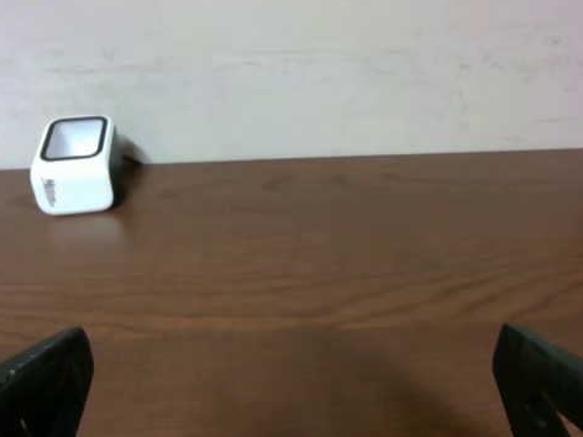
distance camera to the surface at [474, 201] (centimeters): 48.4
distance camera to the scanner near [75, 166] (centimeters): 45.3
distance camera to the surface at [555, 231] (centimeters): 42.6
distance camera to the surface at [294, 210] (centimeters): 47.9
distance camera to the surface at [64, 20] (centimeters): 49.6
